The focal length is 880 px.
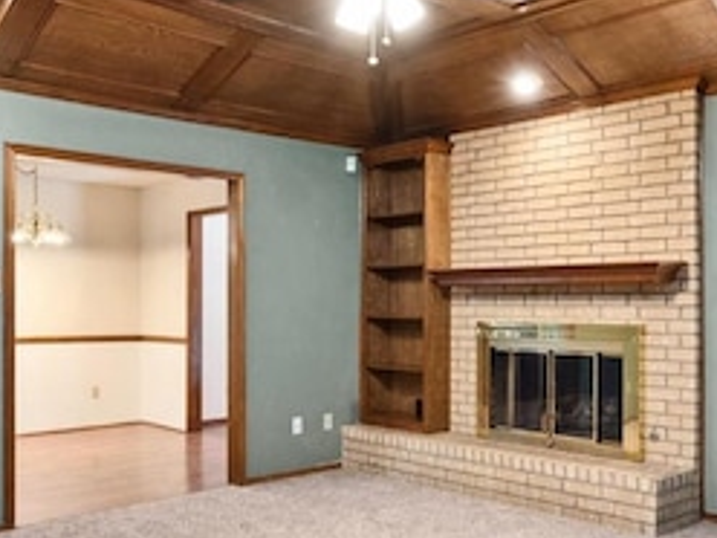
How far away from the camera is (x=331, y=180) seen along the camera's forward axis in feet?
20.8

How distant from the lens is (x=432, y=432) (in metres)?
5.93

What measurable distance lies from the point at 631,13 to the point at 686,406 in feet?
6.90

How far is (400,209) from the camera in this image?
643 centimetres

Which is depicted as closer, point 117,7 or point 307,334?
point 117,7

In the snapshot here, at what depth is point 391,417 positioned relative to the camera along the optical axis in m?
6.44

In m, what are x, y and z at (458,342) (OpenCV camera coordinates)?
(0.70, 0.52, 5.98)

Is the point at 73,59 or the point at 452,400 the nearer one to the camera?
the point at 73,59

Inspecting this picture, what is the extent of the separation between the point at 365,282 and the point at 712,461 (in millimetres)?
2800

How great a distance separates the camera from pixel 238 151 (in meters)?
5.86

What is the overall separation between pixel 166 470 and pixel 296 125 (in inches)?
104

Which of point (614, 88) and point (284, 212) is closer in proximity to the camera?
point (614, 88)

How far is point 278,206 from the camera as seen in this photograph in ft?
19.9

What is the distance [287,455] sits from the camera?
597 centimetres

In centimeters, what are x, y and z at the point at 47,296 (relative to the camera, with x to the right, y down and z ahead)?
(-290, 28, 856)

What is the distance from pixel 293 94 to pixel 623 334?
2.55 m

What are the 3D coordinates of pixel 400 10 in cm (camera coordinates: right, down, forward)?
(18, -104, 365)

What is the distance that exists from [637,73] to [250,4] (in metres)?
2.15

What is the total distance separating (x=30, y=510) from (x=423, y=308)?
2781 mm

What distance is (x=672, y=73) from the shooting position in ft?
15.9

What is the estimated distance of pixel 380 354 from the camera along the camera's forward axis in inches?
256
